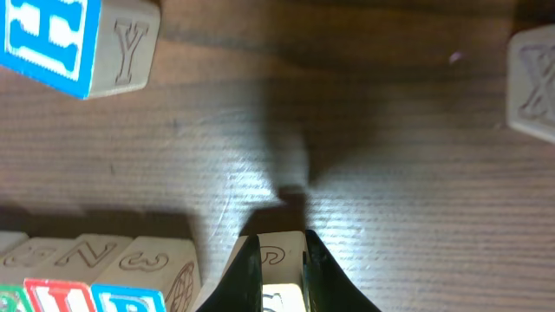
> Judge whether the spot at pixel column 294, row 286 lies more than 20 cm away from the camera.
No.
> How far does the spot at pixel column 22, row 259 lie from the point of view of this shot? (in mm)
124 mm.
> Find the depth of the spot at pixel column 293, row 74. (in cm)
10.0 cm.
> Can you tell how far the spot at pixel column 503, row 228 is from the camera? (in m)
0.106 m.
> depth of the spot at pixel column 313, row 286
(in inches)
2.4 in.
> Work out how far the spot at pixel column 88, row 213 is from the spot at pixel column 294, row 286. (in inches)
4.2 in.
